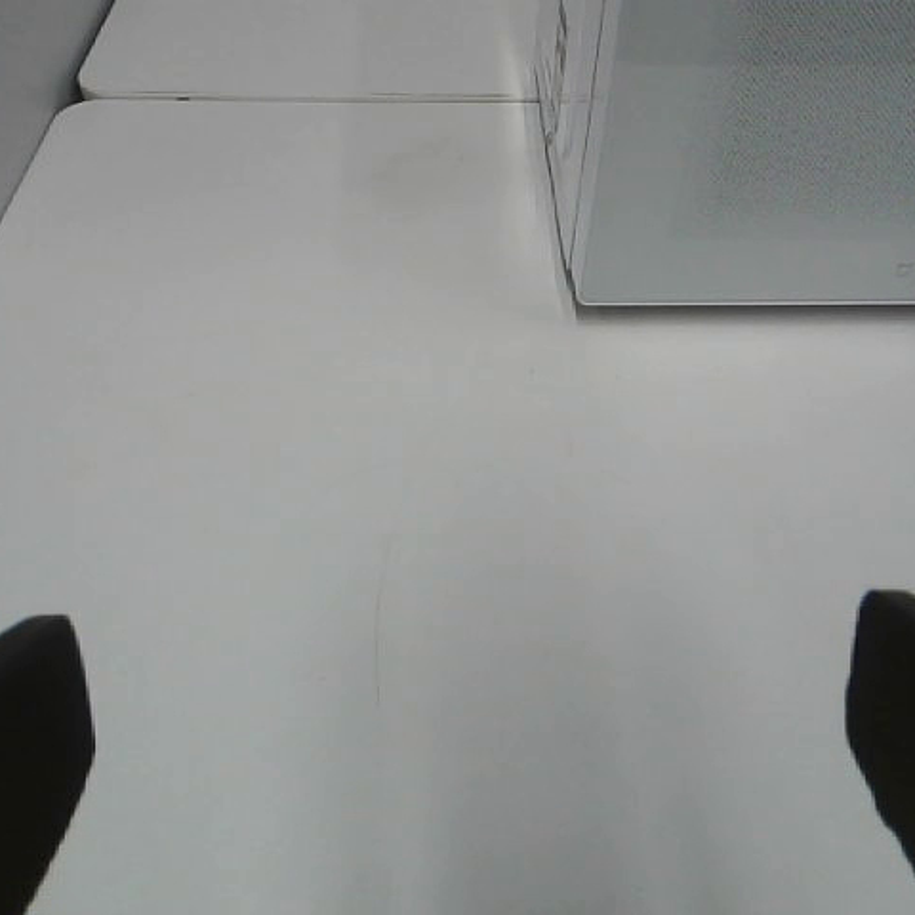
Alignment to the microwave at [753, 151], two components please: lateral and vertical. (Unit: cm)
Right: 14.8 cm / up: 2.9 cm.
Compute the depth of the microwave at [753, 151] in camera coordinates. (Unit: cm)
46.0 cm.
